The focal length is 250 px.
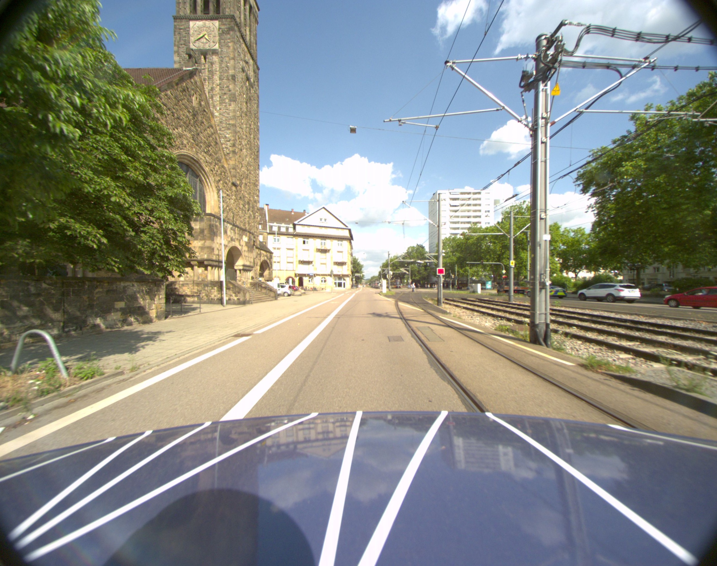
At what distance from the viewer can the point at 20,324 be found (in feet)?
20.3

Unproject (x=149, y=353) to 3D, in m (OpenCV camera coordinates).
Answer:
(-5.23, 1.69, 6.26)

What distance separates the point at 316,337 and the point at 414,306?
10720 millimetres

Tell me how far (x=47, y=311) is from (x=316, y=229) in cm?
6731

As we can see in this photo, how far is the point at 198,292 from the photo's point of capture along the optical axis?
738 inches

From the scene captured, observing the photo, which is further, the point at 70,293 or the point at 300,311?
the point at 300,311

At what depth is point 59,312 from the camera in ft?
22.9

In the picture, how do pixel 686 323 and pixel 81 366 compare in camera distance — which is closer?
pixel 81 366

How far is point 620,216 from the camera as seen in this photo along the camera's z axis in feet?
87.1

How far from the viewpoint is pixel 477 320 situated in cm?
1190

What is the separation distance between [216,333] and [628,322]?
16579mm

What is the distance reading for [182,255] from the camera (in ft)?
35.9

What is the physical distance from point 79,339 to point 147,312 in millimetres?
2407

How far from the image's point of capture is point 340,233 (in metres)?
74.7

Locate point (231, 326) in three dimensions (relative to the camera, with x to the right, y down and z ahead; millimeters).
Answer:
(-5184, 1626, 10141)

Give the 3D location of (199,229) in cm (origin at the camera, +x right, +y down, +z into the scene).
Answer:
(-1190, -415, 1862)

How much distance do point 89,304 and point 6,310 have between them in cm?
177

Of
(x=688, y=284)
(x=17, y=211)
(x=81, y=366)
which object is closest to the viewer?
(x=17, y=211)

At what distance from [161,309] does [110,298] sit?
2165mm

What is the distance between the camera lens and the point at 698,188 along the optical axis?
1894 centimetres

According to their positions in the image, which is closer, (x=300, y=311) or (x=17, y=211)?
(x=17, y=211)

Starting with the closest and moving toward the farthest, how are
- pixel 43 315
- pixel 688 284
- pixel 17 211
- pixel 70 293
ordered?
1. pixel 17 211
2. pixel 43 315
3. pixel 70 293
4. pixel 688 284

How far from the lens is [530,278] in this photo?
6316 millimetres
